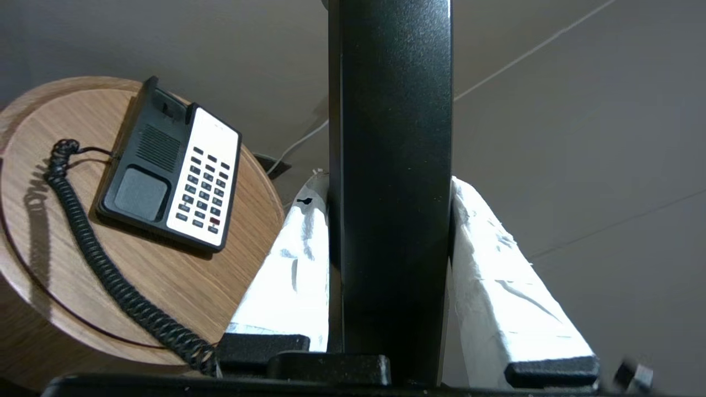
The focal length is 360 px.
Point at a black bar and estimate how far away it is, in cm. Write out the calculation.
Position in the image: (390, 94)
Edges: (330, 192), (449, 191)
Span in pixels = sqrt((449 - 330)^2 + (192 - 191)^2) = 119 px
Actual span ≈ 3.8 cm
Distance from the camera = focal length * actual span / span in pixels = 360 * 3.8 / 119 = 11.5 cm
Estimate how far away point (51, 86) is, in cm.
42.1
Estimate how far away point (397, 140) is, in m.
0.109
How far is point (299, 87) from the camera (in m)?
0.836
